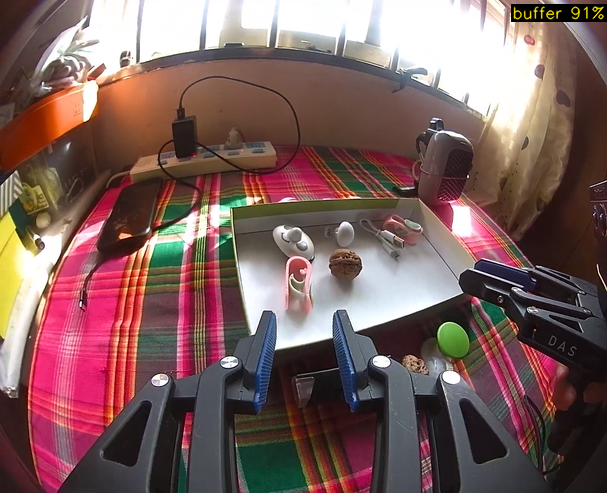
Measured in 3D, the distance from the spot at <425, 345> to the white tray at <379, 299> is 6.1 centimetres.
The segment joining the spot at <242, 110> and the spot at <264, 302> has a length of 40.1 centimetres.
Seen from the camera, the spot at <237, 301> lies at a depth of 18.7 centimetres.
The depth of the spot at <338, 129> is 47.0 centimetres.
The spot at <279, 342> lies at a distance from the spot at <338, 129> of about 47.7 centimetres.
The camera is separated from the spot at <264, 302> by 18.7 centimetres.
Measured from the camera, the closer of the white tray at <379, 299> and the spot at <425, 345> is the spot at <425, 345>.
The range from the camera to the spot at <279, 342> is 16.5 centimetres.
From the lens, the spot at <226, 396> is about 6.4 centimetres away.
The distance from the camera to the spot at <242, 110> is 39.3 centimetres.
